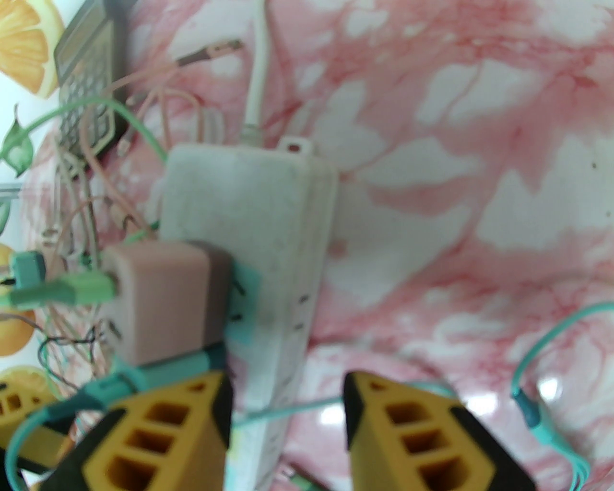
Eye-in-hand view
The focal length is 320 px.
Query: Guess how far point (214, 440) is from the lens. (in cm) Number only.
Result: 6.6
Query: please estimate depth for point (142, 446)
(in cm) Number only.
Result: 5.5
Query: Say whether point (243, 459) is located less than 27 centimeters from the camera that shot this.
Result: Yes.
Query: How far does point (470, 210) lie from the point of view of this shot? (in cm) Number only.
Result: 10.4
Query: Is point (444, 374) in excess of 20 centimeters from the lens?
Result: No.
